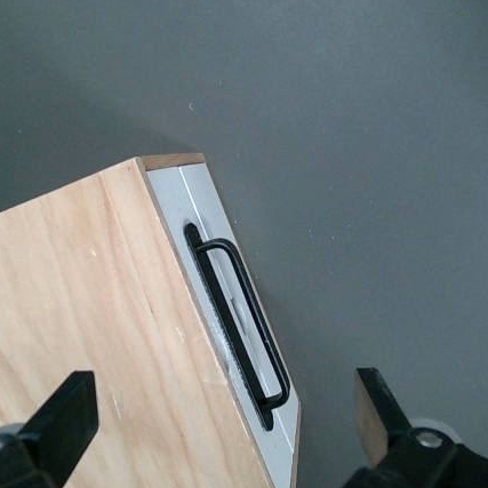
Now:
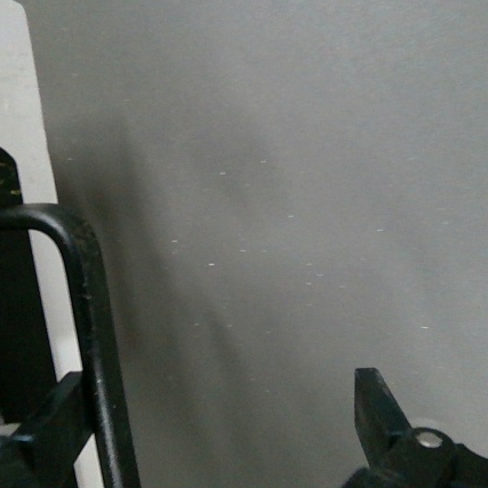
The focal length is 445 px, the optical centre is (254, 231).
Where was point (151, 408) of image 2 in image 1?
[313, 330]
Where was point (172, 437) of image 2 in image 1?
[328, 343]
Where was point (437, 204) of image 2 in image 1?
[447, 178]
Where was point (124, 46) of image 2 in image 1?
[265, 133]
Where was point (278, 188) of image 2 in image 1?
[363, 188]
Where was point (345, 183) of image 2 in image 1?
[398, 178]
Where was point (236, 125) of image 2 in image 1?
[334, 161]
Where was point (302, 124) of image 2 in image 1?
[369, 153]
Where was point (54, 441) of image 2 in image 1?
on the gripper
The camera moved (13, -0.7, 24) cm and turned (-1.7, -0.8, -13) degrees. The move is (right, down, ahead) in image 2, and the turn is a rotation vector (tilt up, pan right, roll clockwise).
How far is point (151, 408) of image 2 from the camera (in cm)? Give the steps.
Same point in image 1: (313, 330)
Lens distortion: small
Without the rotation = (313, 330) rotated by (1.7, 0.8, 13) degrees = (297, 328)
Shift in x = 297 - 151 = 146 px
Pixels from centre = 297 - 254 = 43 px
Depth = (focal length × move right - pixels from centre × move ahead) / shift = (445 × 13 - 43 × 24) / 146 = (5785 - 1032) / 146 = 4753 / 146 = 32.6 cm
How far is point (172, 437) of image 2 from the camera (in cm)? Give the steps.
Same point in image 1: (328, 343)
Lens distortion: small
Without the rotation = (328, 343) rotated by (1.7, 0.8, 13) degrees = (308, 344)
Shift in x = 308 - 172 = 136 px
Pixels from centre = 308 - 254 = 54 px
Depth = (focal length × move right - pixels from centre × move ahead) / shift = (445 × 13 - 54 × 24) / 136 = (5785 - 1296) / 136 = 4489 / 136 = 33.0 cm
